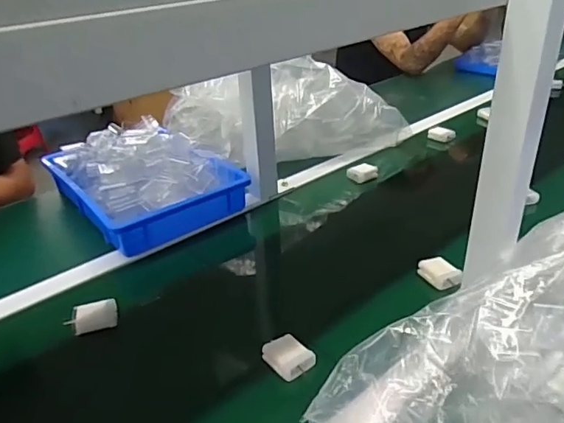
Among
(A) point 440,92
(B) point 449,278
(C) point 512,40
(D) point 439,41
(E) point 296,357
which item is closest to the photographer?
(C) point 512,40

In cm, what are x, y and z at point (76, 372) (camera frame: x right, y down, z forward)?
(-29.3, 22.9, 72.7)

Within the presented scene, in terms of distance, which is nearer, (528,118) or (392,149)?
(528,118)

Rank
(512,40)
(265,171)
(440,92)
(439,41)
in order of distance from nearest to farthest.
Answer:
(512,40) → (265,171) → (439,41) → (440,92)

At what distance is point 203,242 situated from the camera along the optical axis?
845 mm

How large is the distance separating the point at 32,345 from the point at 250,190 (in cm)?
41.0

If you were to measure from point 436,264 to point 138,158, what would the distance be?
545 millimetres

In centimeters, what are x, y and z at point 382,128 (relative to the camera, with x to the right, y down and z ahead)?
(21.1, -17.5, 104.9)

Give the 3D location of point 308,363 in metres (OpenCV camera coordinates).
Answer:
(0.030, 0.169, 0.556)

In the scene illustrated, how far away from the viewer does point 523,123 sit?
0.470 m

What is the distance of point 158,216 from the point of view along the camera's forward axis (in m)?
0.761

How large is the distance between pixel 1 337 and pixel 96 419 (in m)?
0.197

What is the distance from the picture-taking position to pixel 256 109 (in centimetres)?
82.1

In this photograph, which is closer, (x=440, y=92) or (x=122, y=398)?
(x=122, y=398)

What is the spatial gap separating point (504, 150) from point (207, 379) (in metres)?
0.630

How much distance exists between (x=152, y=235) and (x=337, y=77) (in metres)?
0.508

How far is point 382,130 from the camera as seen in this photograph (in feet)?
3.452

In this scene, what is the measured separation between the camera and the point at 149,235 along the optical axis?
77.0cm

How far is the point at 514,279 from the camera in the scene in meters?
0.490

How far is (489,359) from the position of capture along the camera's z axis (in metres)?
0.447

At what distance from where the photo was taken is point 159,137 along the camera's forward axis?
3.216 feet

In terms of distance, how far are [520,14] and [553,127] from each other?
209.1 centimetres

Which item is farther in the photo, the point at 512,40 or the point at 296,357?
the point at 296,357
